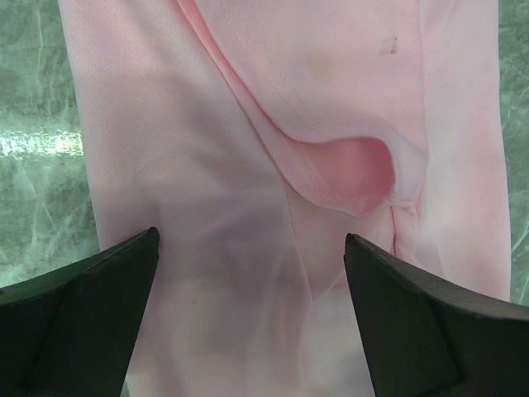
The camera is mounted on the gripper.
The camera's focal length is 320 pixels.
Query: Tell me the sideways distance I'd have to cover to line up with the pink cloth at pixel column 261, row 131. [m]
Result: 0.004 to the right
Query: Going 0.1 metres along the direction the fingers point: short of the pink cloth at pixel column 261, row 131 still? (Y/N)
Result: N
